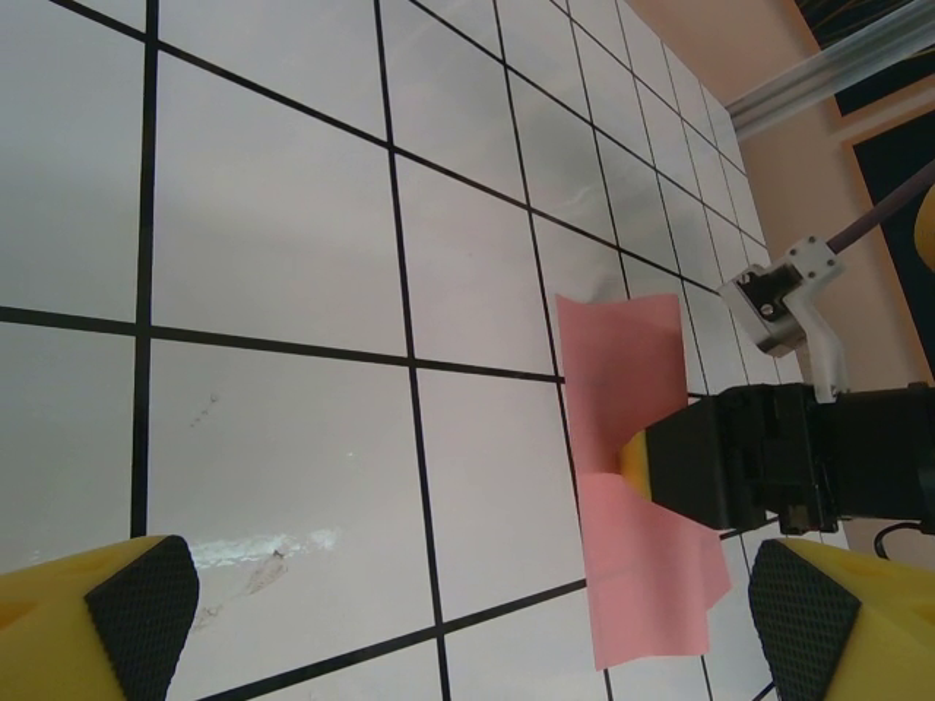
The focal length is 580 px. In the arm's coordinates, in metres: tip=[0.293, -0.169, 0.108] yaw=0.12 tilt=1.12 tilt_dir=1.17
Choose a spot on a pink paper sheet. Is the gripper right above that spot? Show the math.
Pink paper sheet: at (653, 562)
Going straight down, the gripper lands at: (211, 583)
Error right in the image ≈ 0.236 m
Error up in the image ≈ 0.020 m
Image right, in the arm's axes = (cos(yaw), sin(yaw)) = (cos(0.12), sin(0.12)) = (0.993, 0.120)
Image up, in the arm's axes = (-sin(yaw), cos(yaw)) = (-0.120, 0.993)
Move = error right · image right + error up · image up = 0.236 · (0.993, 0.120) + 0.020 · (-0.120, 0.993) = (0.232, 0.048) m
New position = tip + move = (0.293, -0.169) + (0.232, 0.048) = (0.525, -0.121) m
Length of the move = √(0.232² + 0.048²) = 0.237 m
Lined up (within 0.02 m)? 0.237 ≥ 0.02, so no
